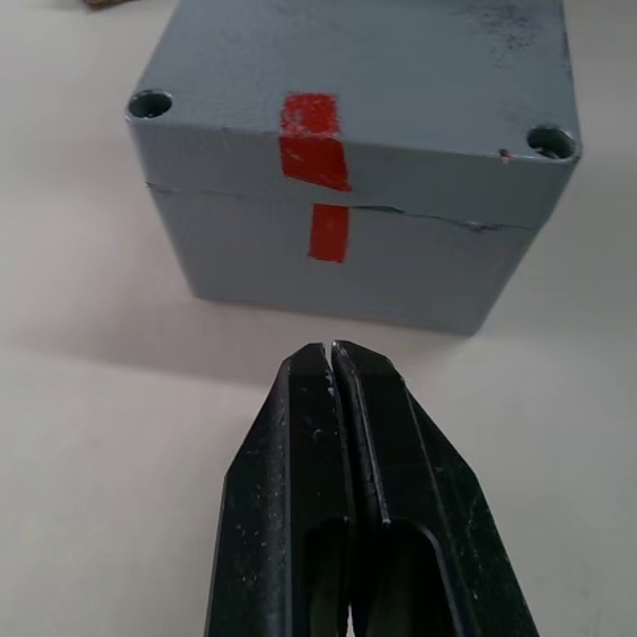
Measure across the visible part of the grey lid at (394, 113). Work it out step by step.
Physical size ~ 7.1 cm
Edge pixels: (165, 113), (575, 113)
Size in the image = 575 - 165 = 410 px
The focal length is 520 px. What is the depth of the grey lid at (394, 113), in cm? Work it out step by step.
Depth = focal length * physical size / size in the image = 520 * 7.1 / 410 = 9.0 cm
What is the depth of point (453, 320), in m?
0.125
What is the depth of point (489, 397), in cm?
12.1
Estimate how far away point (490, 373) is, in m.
0.124
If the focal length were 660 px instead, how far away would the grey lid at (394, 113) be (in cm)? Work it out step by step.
Depth = focal length * physical size / size in the image = 660 * 7.1 / 410 = 11.4 cm
